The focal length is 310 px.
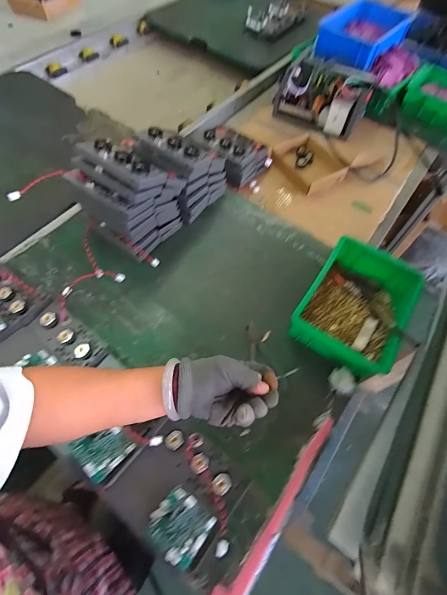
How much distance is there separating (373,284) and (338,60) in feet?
2.38

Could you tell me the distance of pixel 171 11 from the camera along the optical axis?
131.2 cm

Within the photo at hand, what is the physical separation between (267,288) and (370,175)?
20.14 inches

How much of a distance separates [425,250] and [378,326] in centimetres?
120.2

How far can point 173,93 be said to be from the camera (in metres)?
1.20

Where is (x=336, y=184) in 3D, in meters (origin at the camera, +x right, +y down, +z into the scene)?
(0.314, -0.312, 0.862)

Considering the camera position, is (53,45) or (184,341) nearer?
(184,341)

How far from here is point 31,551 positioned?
1.098 feet

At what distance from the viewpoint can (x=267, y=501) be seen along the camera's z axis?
1.526ft

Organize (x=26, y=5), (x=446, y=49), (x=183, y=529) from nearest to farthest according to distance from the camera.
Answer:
(x=183, y=529)
(x=446, y=49)
(x=26, y=5)

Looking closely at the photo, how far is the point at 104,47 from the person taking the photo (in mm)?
1157

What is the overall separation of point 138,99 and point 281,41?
1.920 ft

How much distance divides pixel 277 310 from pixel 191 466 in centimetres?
32.5

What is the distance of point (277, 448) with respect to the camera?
0.50 metres

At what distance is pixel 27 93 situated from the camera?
37.32 inches

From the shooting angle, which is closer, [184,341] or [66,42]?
[184,341]

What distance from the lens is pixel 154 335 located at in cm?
58.8

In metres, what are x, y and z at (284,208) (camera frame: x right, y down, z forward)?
(0.164, -0.242, 0.842)

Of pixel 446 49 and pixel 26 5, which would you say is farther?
pixel 26 5

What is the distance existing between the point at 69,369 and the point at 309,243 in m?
0.56

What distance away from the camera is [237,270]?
66.6cm

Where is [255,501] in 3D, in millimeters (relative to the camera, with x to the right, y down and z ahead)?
(48, 304, 465)

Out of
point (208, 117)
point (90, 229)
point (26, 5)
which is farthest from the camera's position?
point (26, 5)
